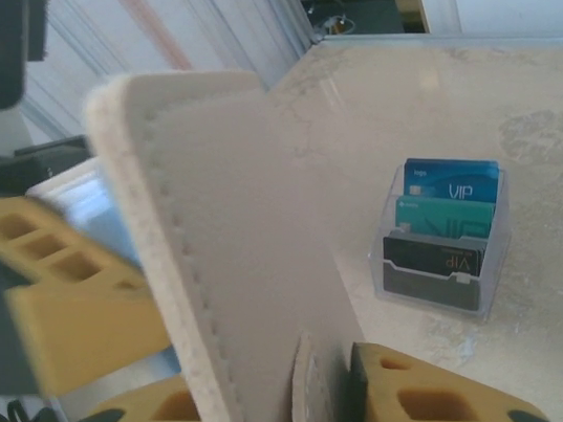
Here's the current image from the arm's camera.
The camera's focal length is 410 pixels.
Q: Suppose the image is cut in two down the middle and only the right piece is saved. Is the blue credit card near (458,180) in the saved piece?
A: yes
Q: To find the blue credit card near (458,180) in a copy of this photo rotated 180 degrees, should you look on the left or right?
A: left
